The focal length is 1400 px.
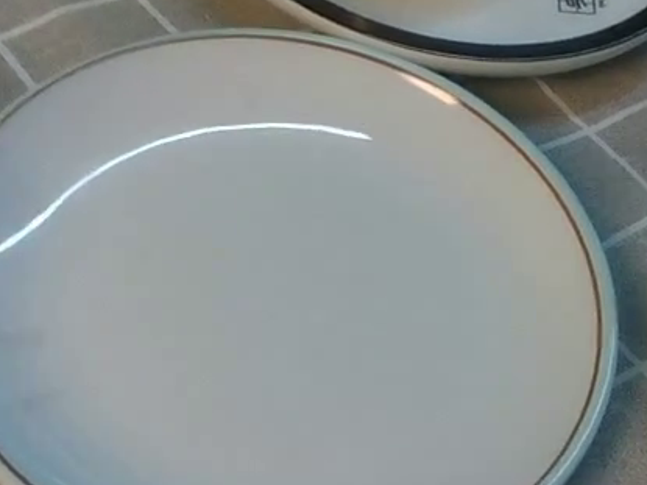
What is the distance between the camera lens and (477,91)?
450 millimetres

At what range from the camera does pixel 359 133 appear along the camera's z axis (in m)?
0.418

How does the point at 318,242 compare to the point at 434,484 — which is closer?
the point at 434,484

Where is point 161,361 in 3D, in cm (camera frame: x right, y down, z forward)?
(-4.2, 3.1, 36.5)

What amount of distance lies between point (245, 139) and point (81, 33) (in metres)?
0.067

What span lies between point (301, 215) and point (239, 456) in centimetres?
8.0

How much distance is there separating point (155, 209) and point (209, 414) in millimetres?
65

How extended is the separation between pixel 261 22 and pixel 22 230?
0.118 metres

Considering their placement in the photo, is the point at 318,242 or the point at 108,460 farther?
the point at 318,242

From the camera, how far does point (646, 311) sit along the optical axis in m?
0.405

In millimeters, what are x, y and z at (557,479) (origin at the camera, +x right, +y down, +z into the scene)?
(58, 59, 346)

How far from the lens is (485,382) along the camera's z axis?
37.0 cm

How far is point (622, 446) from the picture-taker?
1.232ft

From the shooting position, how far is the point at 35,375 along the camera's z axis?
35.3 centimetres

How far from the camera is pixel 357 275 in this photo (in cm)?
39.1

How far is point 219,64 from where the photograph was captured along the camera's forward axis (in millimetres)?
415

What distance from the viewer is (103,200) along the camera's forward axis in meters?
0.391

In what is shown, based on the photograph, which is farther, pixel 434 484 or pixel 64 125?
pixel 64 125

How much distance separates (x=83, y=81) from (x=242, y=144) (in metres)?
0.047

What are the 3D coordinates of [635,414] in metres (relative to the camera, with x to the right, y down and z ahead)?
(0.086, 0.047, 0.382)

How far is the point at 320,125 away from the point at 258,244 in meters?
0.046
